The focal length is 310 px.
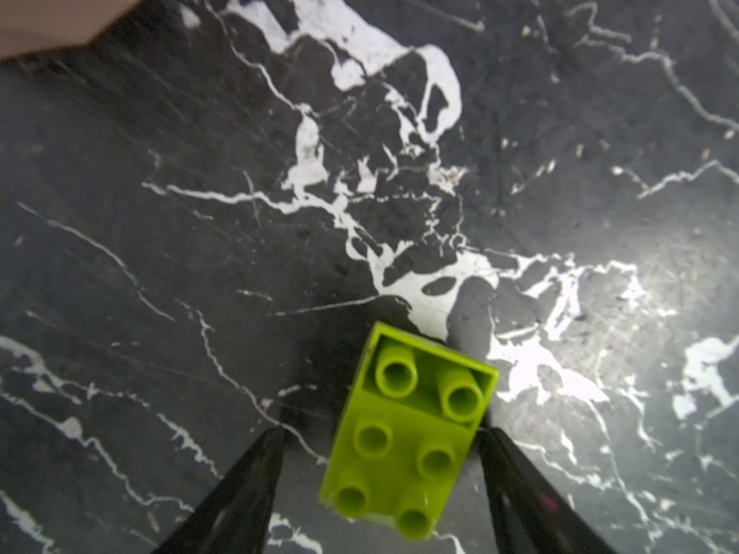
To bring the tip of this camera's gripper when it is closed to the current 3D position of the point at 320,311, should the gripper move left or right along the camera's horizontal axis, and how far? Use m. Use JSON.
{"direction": "left", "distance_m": 0.019}

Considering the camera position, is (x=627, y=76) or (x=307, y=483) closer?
(x=627, y=76)

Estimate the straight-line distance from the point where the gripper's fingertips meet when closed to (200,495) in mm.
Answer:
65

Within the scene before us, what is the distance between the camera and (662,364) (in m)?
0.089

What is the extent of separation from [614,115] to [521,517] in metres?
0.098

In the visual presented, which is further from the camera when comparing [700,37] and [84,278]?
[84,278]

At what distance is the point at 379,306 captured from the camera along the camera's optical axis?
3.62 inches

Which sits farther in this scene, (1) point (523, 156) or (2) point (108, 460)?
(2) point (108, 460)

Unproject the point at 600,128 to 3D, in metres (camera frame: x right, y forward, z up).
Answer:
(0.062, 0.079, 0.037)

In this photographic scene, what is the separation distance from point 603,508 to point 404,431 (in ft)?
0.260

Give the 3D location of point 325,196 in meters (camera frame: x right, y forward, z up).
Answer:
(-0.012, 0.088, 0.021)

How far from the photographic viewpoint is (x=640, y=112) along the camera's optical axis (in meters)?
0.078

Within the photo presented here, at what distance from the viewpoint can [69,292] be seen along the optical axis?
9.9 centimetres

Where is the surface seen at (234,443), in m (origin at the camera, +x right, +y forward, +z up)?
(-0.043, 0.103, -0.050)

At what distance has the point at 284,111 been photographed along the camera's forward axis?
8.5 cm

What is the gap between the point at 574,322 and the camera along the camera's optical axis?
0.291ft

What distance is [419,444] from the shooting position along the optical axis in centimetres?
7.6

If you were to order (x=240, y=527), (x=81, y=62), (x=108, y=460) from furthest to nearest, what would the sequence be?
(x=108, y=460), (x=81, y=62), (x=240, y=527)

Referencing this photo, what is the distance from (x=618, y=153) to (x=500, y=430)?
0.080 metres

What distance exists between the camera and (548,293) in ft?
0.288

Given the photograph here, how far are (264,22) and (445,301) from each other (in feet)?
0.281

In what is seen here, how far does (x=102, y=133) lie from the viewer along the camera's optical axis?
9.0 centimetres

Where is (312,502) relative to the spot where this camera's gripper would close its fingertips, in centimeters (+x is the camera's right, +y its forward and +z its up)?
(-2.3, 0.9, -2.1)

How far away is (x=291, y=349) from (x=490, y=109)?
85 mm

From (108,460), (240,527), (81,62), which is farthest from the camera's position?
(108,460)

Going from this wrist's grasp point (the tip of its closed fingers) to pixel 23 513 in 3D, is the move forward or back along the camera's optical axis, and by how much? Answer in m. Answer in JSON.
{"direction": "forward", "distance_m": 0.018}

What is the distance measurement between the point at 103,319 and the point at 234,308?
1.63 inches
